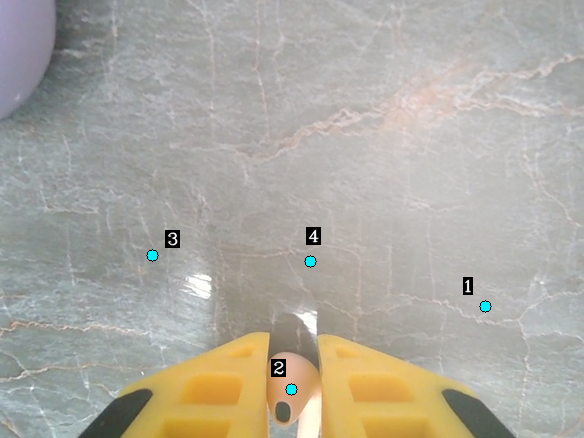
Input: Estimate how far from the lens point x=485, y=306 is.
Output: 3 inches
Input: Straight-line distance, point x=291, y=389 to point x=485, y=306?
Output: 2 inches
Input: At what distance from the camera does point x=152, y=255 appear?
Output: 3 inches
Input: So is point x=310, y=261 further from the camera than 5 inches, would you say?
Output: no
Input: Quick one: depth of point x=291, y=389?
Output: 3 inches
